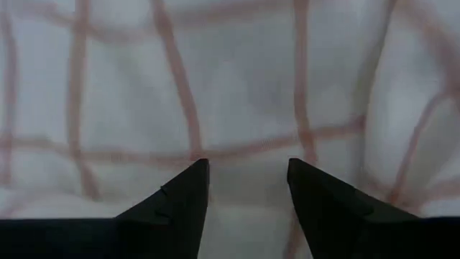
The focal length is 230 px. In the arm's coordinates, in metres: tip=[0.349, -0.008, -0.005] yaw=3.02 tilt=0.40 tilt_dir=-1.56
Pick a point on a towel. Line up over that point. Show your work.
Towel: at (244, 155)
Going straight down, the gripper lands at: (249, 167)
Error right in the picture ≈ -0.003 m
Error up in the picture ≈ 0.007 m
Picture right, in the arm's axes = (cos(yaw), sin(yaw)) = (cos(3.02), sin(3.02)) = (-0.993, 0.121)
Picture up, in the arm's axes = (-sin(yaw), cos(yaw)) = (-0.121, -0.993)
Move = error right * picture right + error up * picture up = -0.003 * (-0.993, 0.121) + 0.007 * (-0.121, -0.993) = (0.002, -0.007) m
Goal = tip + move = (0.349, -0.008) + (0.002, -0.007) = (0.351, -0.015) m
Distance to move = sqrt(0.002^2 + (-0.007)^2) = 0.007 m
Lined up before the move (within 0.02 m)? 0.007 < 0.02, so yes
